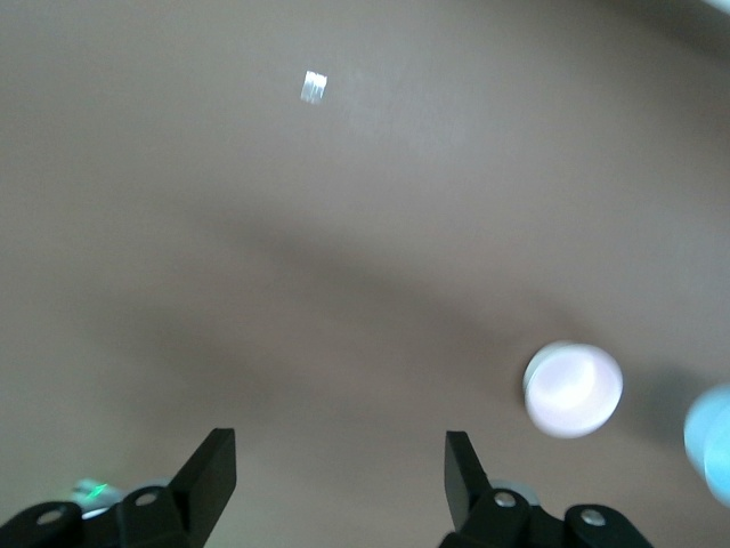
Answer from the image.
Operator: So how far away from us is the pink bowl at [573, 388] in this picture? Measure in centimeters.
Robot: 60.4
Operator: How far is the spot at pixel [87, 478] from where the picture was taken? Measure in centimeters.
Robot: 65.2
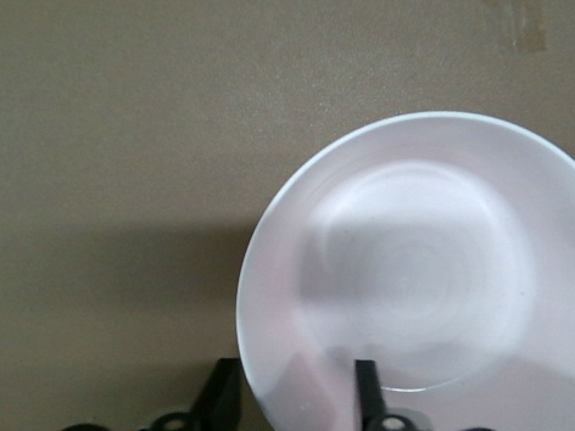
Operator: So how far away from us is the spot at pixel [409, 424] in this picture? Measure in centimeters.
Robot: 11.6
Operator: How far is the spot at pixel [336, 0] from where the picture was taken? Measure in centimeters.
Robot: 17.3
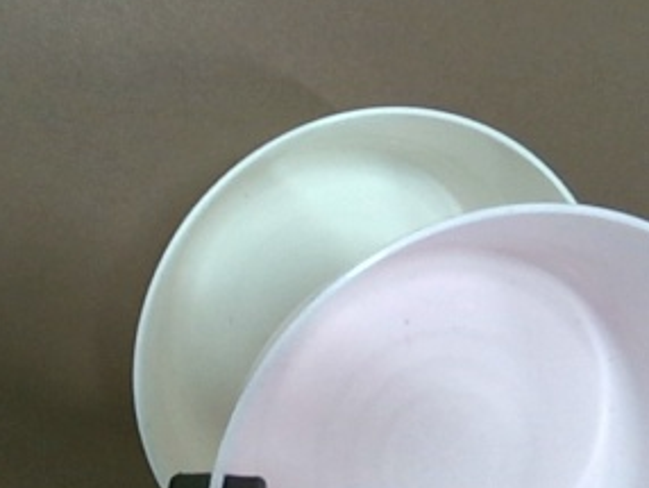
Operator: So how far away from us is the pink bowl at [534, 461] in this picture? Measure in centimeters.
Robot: 19.1
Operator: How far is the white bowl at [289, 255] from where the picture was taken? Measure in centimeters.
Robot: 23.2
